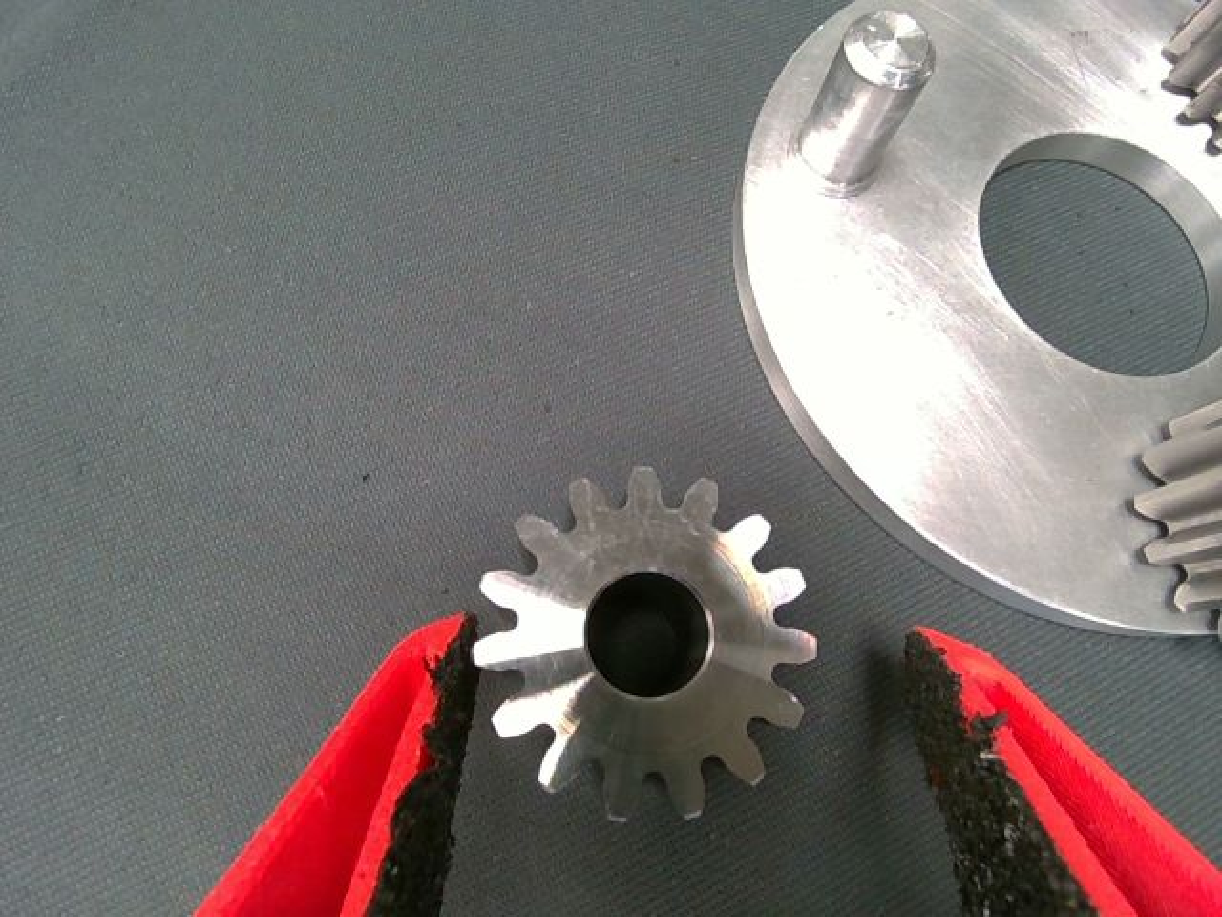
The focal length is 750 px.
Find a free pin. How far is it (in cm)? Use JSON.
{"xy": [863, 96], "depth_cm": 11.2}
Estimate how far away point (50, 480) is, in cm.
11.2
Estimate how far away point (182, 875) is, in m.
0.098
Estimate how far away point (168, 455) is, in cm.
11.4
